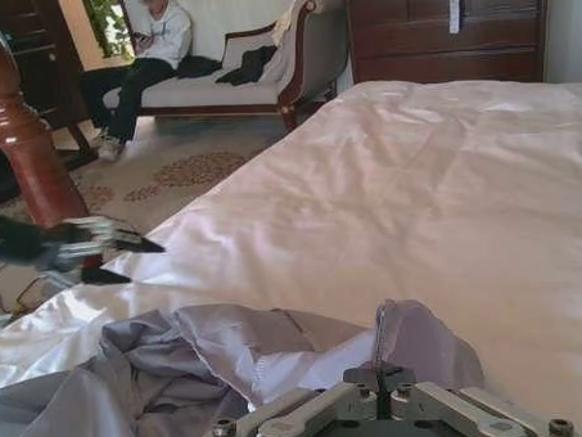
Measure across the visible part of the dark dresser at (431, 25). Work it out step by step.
True size ≈ 114.7 cm
Edges: (349, 26), (545, 24)
Size in the image = sqrt((545 - 349)^2 + (26 - 24)^2) = 196 px
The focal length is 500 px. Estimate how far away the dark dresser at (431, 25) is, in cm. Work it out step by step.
Depth = focal length * true size / size in the image = 500 * 114.7 / 196 = 292.6 cm
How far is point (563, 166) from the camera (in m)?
0.99
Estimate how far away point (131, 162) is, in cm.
350.4
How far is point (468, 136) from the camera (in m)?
1.20
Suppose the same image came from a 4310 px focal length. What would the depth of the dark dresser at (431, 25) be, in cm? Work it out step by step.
Depth = focal length * true size / size in the image = 4310 * 114.7 / 196 = 2522.2 cm
